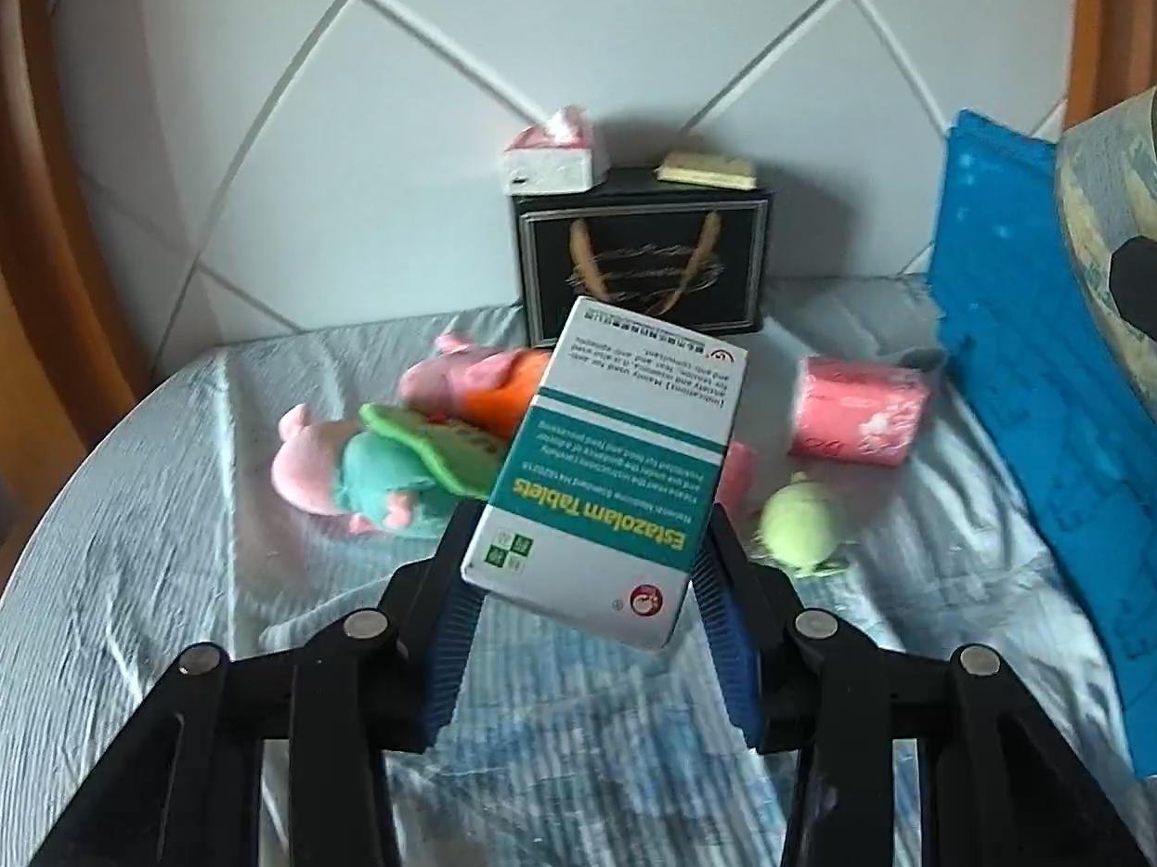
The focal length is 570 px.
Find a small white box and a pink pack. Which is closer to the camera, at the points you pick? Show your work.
Small white box: pixel (588, 532), depth ~ 9.1 cm
Pink pack: pixel (856, 410), depth ~ 45.9 cm
Compare the depths: 9.1 < 45.9
Answer: small white box
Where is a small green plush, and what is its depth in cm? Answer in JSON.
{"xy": [799, 532], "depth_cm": 39.2}
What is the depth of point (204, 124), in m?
0.543
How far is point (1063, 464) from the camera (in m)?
0.315
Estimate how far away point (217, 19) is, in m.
0.474
